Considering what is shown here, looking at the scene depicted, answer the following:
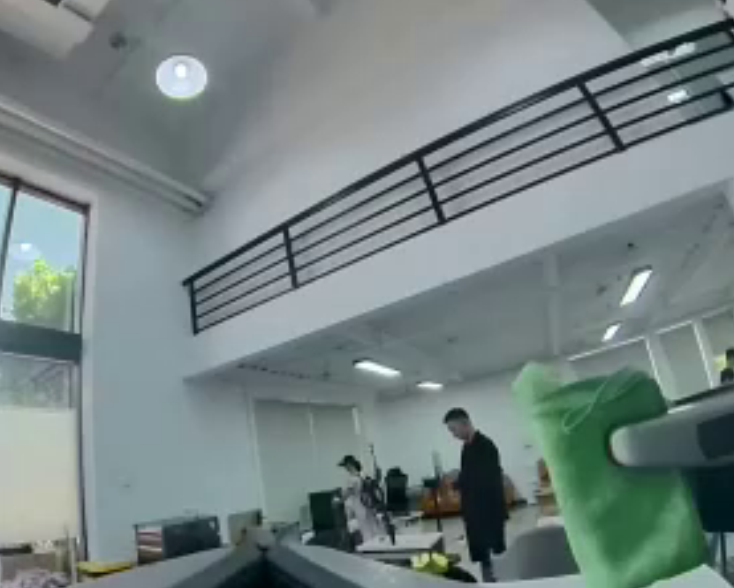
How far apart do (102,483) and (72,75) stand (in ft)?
15.218

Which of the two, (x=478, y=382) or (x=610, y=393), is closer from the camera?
(x=610, y=393)

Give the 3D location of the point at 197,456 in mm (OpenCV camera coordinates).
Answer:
(-1832, 1816, 3916)

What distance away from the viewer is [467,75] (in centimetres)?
384.9

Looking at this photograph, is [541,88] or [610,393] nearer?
[610,393]

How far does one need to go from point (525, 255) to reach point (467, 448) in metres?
1.511

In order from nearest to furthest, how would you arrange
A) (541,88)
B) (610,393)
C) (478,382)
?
1. (610,393)
2. (541,88)
3. (478,382)

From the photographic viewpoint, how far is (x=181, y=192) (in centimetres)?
474.6

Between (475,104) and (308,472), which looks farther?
(308,472)

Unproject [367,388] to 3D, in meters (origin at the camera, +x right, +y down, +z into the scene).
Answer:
(0.037, 1.773, 7.565)

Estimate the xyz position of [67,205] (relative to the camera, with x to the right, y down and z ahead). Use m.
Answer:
(-3.324, -1.151, 3.745)

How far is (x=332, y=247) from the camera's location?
155.85 inches

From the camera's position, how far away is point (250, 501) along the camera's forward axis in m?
4.404

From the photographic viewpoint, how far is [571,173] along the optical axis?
3018mm

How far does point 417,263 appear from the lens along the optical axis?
3.327 metres

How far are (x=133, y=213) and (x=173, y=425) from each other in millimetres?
2642

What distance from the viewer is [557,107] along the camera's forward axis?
11.093 ft

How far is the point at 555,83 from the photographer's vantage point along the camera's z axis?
343.4 centimetres

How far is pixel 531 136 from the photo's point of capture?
11.263 feet

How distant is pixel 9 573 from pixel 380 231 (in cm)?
411.2

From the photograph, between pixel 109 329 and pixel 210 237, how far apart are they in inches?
72.31

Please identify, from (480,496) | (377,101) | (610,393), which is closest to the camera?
(610,393)

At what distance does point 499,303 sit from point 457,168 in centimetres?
167.4
